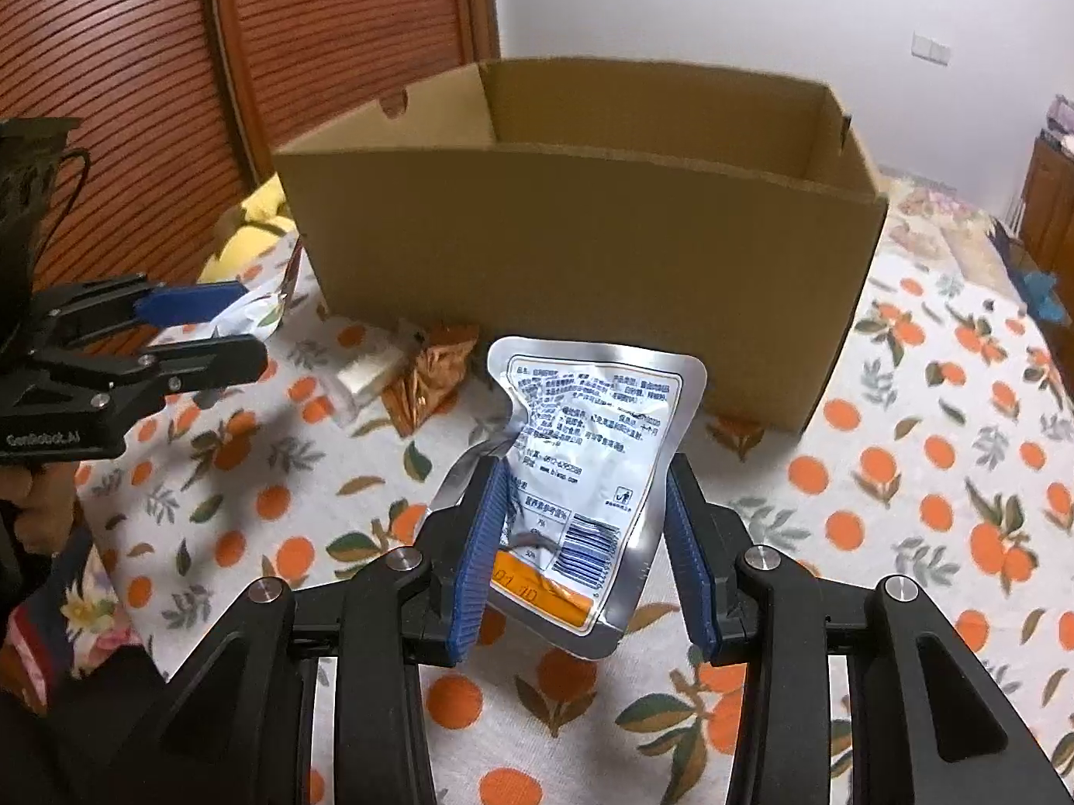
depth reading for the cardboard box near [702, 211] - 15.5 cm
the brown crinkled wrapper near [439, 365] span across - 2.5 cm
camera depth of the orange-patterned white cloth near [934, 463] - 18.6 cm
